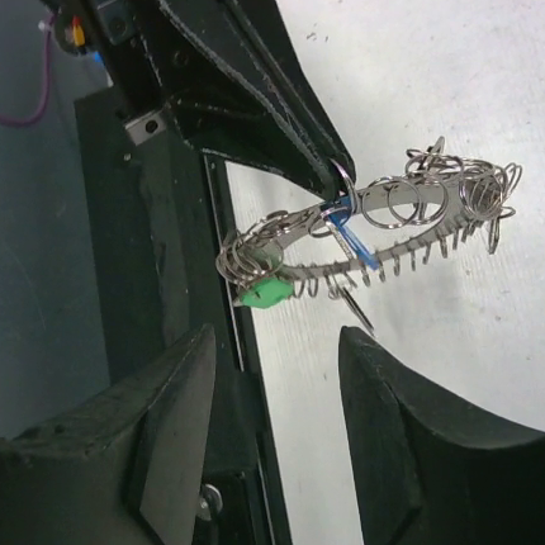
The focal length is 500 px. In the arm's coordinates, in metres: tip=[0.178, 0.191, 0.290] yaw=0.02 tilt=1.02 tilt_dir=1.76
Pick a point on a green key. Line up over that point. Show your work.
Green key: at (271, 290)
Where the gripper would land: (374, 338)
Error right in the image: about -0.019 m
Error up in the image: about 0.019 m
Image right, in the arm's axes = (cos(yaw), sin(yaw)) = (cos(0.02), sin(0.02)) = (1.000, 0.020)
Image up, in the arm's axes = (-sin(yaw), cos(yaw)) = (-0.020, 1.000)
Move = error right * image right + error up * image up = -0.019 * (1.000, 0.020) + 0.019 * (-0.020, 1.000) = (-0.019, 0.019) m
Goal = tip + move = (0.178, 0.191) + (-0.019, 0.019) = (0.159, 0.210) m
Distance to move = sqrt((-0.019)^2 + 0.019^2) = 0.027 m
Lined up before moving (within 0.02 m)? 0.027 >= 0.02, so no
